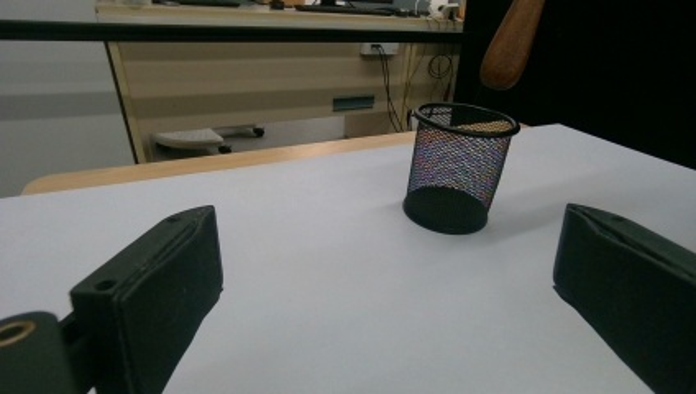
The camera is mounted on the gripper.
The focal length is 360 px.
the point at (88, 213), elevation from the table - 0.0 centimetres
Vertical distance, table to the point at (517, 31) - 16.8 centimetres
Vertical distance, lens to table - 18.0 centimetres
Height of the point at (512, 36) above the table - 16.5 centimetres
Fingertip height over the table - 11.9 centimetres
